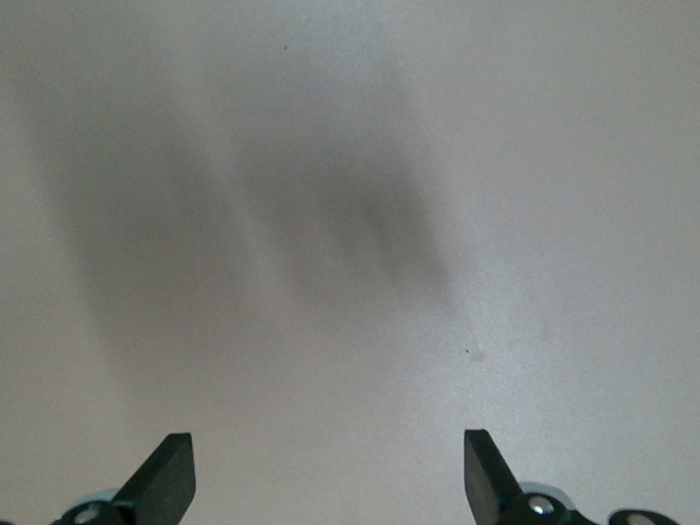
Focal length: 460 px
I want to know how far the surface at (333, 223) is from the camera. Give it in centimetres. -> 30.6 centimetres
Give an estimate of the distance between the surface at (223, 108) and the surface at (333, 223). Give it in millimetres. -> 109 millimetres
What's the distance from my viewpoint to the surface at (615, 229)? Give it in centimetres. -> 28.0 centimetres
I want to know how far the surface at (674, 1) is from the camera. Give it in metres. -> 0.272 metres
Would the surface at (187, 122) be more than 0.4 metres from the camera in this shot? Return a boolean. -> False
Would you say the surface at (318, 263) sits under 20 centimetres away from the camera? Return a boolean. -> False
